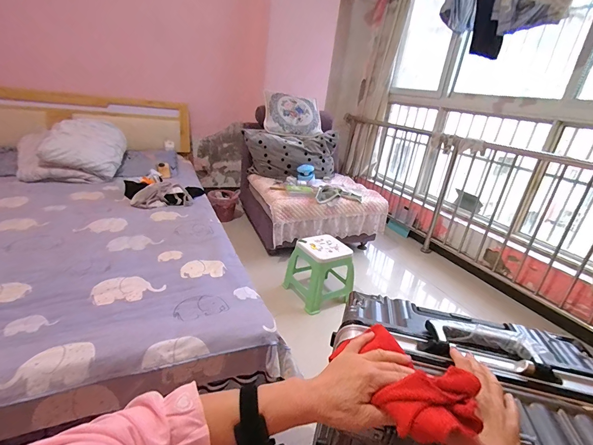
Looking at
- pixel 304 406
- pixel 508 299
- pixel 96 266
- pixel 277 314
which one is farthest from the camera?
pixel 508 299

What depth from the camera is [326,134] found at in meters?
2.405

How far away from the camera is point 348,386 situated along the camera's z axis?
37.2cm

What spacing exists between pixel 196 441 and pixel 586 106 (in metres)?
2.464

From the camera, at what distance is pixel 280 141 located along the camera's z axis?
234.3cm

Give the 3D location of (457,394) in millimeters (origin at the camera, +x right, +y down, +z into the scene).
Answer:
(180, 192, 346)

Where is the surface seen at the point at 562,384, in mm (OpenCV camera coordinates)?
(395, 240, 459)

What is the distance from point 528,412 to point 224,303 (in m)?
0.780

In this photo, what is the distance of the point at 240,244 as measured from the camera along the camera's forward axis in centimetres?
228.3

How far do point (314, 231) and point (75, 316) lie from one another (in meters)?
1.404

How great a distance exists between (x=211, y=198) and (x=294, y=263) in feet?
3.432

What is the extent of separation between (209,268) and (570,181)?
223.4 centimetres

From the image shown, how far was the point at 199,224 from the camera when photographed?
1.544m

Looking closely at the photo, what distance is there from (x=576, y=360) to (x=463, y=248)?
6.222 ft

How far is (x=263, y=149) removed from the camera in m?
2.301

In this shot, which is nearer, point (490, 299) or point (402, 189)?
point (490, 299)

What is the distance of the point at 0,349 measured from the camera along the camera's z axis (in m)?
0.725

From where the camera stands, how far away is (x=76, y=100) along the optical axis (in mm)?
2323

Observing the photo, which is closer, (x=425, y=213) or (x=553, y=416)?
(x=553, y=416)

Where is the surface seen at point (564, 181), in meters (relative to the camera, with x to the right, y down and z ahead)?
(1.702, -0.261, 1.969)

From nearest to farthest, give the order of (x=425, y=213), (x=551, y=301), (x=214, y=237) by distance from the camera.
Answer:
(x=214, y=237) → (x=551, y=301) → (x=425, y=213)

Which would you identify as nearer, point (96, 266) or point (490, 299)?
point (96, 266)

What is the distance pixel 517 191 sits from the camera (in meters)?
2.101
